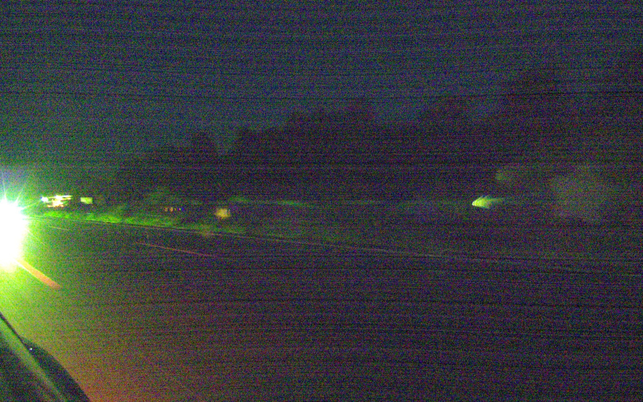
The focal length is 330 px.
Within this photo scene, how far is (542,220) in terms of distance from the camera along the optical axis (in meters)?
9.39

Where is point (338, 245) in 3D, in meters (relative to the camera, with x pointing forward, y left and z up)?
(11.90, -0.77, -1.56)

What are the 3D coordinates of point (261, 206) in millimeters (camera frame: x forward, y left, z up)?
(18249, 3037, -329)

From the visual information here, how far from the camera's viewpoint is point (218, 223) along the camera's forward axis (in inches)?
776

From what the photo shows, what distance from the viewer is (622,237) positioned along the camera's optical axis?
27.5ft

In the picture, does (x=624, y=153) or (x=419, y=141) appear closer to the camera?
(x=624, y=153)

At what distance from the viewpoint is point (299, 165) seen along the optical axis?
48.4 m

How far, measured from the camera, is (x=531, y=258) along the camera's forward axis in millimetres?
8454

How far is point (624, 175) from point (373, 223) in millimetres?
24870

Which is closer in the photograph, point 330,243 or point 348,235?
point 330,243

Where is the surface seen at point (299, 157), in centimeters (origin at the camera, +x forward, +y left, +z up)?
(4855, 249, 594)

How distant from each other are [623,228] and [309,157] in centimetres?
4191

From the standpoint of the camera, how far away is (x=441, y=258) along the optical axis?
346 inches

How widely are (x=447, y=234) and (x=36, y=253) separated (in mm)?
13593

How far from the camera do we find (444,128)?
35.5m

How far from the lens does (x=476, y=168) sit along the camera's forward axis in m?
31.7

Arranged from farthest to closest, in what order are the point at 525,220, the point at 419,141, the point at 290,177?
the point at 290,177
the point at 419,141
the point at 525,220

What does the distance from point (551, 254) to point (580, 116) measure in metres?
27.8

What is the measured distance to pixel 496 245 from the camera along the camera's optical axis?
32.0ft

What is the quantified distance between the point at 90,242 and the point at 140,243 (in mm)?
2424

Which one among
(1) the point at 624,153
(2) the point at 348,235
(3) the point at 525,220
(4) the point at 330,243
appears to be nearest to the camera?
(3) the point at 525,220

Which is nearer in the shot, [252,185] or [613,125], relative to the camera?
[613,125]

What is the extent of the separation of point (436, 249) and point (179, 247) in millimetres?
8828
